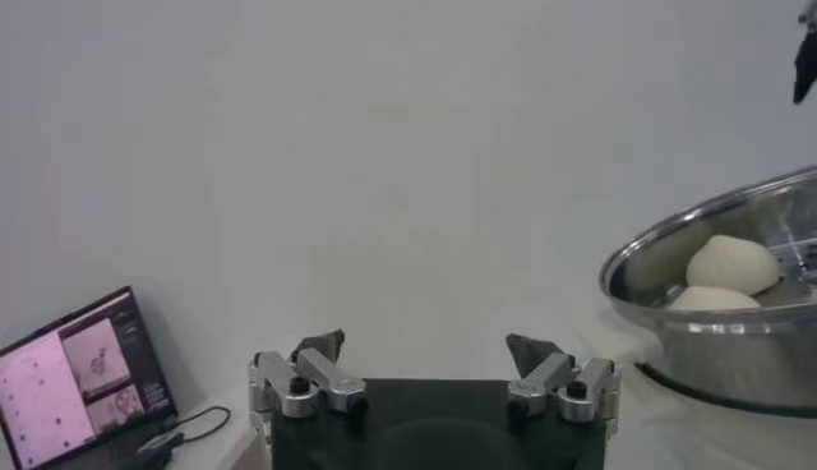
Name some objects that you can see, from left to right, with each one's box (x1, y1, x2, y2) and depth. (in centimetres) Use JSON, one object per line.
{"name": "black laptop", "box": [0, 287, 177, 470], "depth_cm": 78.0}
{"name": "metal steamer pot", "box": [600, 167, 817, 418], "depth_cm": 26.1}
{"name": "white steamed bun", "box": [669, 286, 760, 310], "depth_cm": 35.6}
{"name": "white steamed bun", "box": [687, 235, 779, 295], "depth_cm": 40.4}

